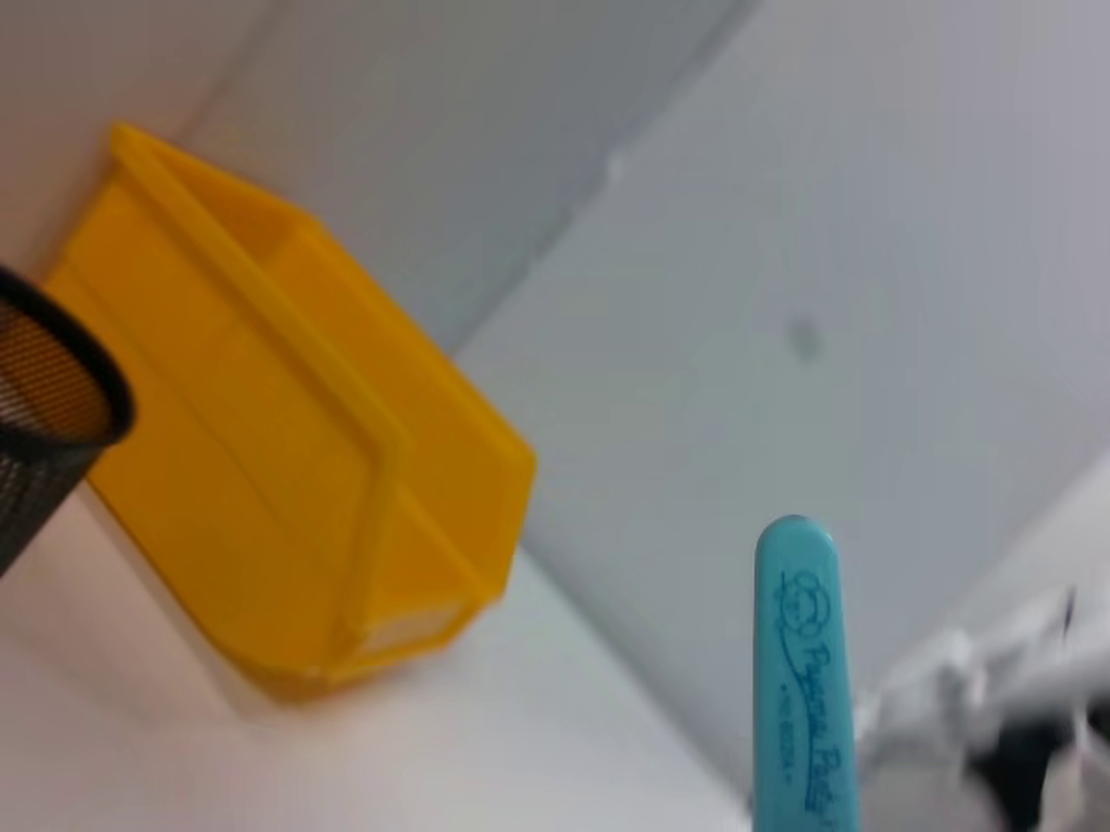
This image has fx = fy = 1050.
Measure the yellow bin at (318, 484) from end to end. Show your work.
Real span ≈ 24.0 cm
Opposite edges: (79, 227), (455, 635)
Apparent span = √((455 - 79)² + (635 - 227)²) = 555 px
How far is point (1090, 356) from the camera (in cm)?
72.4
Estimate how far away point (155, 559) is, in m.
0.422
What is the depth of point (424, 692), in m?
0.519
